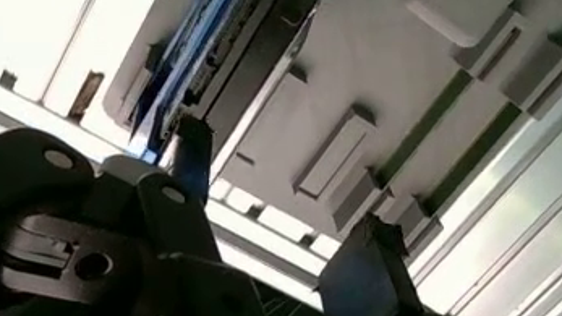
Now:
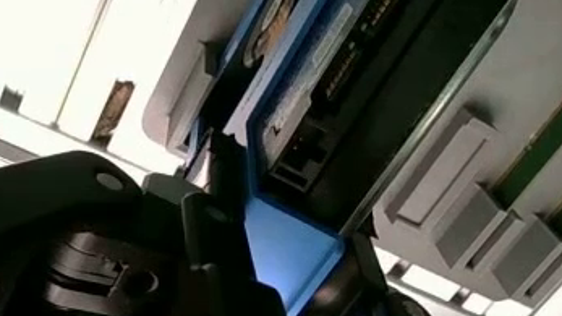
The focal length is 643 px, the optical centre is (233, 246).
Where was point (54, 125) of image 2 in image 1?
[40, 102]
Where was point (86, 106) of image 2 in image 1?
[66, 89]
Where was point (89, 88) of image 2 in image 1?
[69, 75]
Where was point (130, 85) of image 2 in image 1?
[101, 75]
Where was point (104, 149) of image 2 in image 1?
[77, 125]
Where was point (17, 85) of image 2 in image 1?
[13, 68]
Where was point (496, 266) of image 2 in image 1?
hidden
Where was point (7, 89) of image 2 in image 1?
[5, 71]
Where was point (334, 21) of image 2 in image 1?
[202, 41]
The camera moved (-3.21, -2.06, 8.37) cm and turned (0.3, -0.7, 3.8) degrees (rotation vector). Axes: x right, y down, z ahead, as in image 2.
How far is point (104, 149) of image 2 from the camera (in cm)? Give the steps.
Same point in image 1: (77, 125)
Lens distortion: small
With the camera's turn undone = (77, 125) rotated by (-0.3, 0.7, -3.8) degrees = (78, 139)
Parallax in x = 78 - 104 = -26 px
Pixels from centre = 78 - 233 = -155 px
Depth = (focal length * move right - pixels from centre * move ahead) / parallax = (643 * (-3.21) - (-155) * 8.37) / (-26) = (-2064.03 - (-1297.35)) / (-26) = -766.68 / (-26) = 29.5 cm
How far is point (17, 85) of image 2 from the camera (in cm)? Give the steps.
Same point in image 1: (13, 68)
Lens distortion: small
With the camera's turn undone = (13, 68) rotated by (-0.3, 0.7, -3.8) degrees = (11, 87)
Parallax in x = 11 - 17 = -6 px, too small to triangulate
Depth by eye ≈ 26.6 cm
